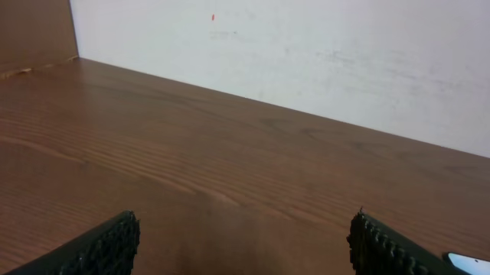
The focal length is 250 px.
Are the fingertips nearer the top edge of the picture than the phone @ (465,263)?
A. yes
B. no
A
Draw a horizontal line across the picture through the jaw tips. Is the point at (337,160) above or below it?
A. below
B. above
B
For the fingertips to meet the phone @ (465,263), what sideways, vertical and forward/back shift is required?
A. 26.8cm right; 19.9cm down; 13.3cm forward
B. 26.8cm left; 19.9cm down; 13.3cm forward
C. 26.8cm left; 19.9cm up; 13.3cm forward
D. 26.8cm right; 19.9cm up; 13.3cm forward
A
